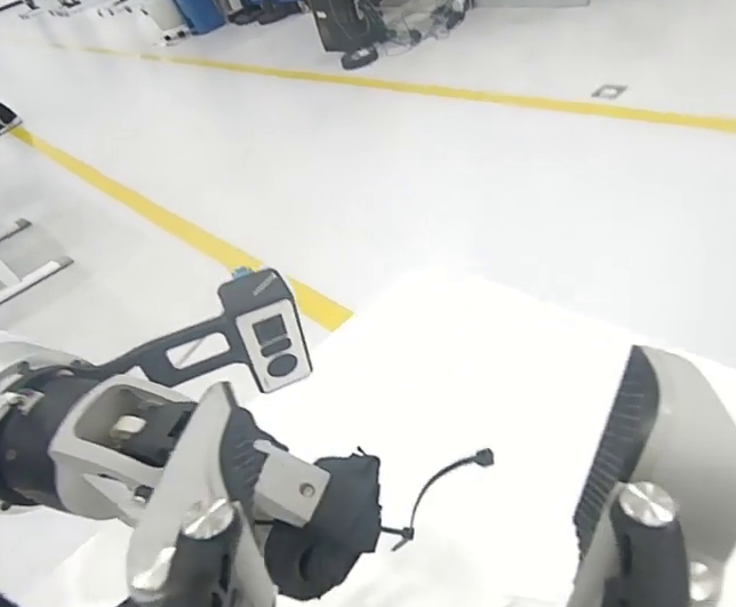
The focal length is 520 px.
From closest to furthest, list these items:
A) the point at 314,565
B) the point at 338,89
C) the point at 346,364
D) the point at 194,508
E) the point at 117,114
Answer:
the point at 194,508, the point at 314,565, the point at 346,364, the point at 338,89, the point at 117,114

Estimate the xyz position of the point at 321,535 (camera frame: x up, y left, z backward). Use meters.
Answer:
(-0.089, 0.017, -0.185)

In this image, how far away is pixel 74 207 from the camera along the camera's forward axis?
317.6 cm

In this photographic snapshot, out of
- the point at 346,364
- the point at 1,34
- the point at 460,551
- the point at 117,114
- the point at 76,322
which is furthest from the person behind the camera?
the point at 1,34

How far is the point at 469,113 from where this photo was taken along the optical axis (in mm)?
2639

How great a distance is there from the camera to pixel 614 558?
6.4 cm

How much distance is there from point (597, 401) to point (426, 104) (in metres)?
2.713

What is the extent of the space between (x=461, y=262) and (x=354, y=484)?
162.5 centimetres

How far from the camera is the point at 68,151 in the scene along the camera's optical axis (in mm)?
3979

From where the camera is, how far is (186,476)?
0.307 feet

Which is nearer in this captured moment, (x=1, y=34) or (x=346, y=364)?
(x=346, y=364)

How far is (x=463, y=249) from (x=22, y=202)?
2.949 m

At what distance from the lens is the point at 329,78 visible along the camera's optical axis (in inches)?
142.94

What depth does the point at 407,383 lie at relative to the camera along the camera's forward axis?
47.7 centimetres

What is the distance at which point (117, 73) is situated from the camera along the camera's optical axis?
534.2 centimetres

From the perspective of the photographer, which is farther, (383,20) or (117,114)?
(117,114)

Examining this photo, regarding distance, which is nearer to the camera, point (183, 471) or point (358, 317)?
point (183, 471)

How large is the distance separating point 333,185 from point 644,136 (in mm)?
1337

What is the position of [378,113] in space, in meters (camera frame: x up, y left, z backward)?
(1.012, -0.086, -2.974)

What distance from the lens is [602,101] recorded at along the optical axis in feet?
7.633

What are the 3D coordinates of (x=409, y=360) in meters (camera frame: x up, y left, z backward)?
(-0.061, -0.044, -0.498)

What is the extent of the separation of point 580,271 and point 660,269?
231mm

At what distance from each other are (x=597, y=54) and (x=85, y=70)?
5056 mm
